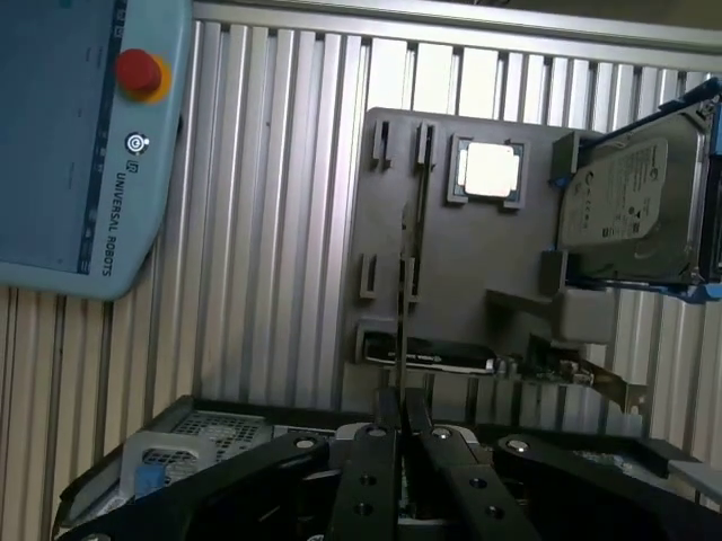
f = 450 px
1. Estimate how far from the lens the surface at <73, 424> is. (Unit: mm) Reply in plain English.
372 mm.
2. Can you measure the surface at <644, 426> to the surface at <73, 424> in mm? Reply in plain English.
Estimated: 498 mm.
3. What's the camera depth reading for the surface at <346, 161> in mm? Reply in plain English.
Maybe 379 mm.
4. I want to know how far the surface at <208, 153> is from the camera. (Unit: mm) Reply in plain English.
Approximately 376 mm.
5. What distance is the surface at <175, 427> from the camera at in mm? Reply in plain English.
About 334 mm.
